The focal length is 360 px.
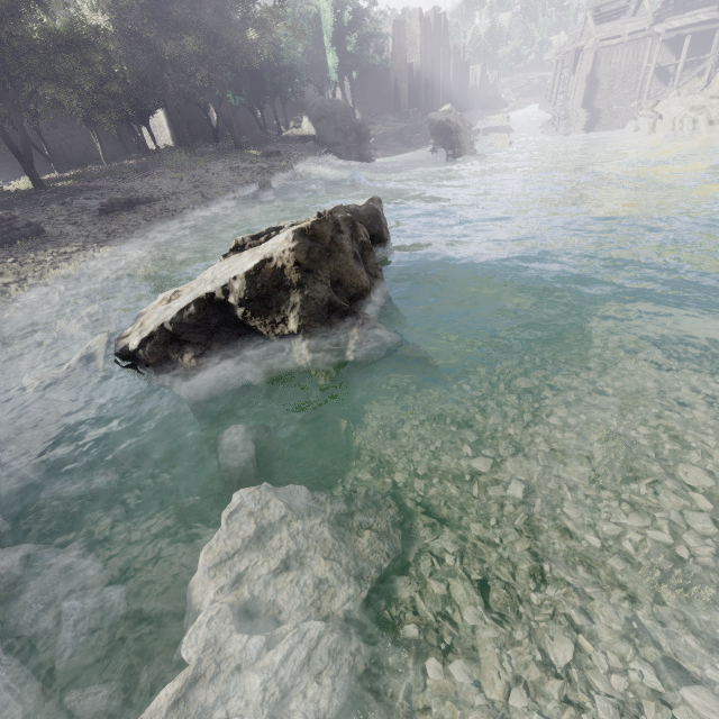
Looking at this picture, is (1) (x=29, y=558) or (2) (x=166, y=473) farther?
(2) (x=166, y=473)

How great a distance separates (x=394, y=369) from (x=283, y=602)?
11.6 ft

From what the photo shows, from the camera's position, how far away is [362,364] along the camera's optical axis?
529 cm

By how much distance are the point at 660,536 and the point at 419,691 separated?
2512 mm

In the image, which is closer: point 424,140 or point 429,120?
point 429,120

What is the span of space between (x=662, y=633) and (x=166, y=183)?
18765 millimetres

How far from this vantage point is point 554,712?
8.23 ft

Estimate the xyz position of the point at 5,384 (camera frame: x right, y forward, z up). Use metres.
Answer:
(-5.75, 5.83, -0.41)

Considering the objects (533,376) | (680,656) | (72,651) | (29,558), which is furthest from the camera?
(533,376)

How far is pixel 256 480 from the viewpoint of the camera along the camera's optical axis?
157 inches

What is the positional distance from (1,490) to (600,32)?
5612cm

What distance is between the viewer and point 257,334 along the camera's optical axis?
185 inches

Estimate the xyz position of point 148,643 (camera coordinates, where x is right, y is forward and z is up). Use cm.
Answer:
(-184, 315, -248)

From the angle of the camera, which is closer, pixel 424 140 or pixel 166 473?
pixel 166 473

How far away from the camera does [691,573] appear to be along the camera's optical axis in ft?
9.94

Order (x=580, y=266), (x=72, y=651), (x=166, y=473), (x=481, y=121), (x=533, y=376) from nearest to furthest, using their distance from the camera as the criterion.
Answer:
(x=72, y=651), (x=166, y=473), (x=533, y=376), (x=580, y=266), (x=481, y=121)

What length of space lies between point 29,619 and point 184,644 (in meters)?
1.59

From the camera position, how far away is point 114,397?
577 cm

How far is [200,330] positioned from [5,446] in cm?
249

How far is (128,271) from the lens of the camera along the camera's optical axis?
8.80m

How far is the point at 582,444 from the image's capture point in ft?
13.9

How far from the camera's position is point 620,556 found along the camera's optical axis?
319 cm

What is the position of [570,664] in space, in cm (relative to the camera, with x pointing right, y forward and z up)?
(158, 270, -229)
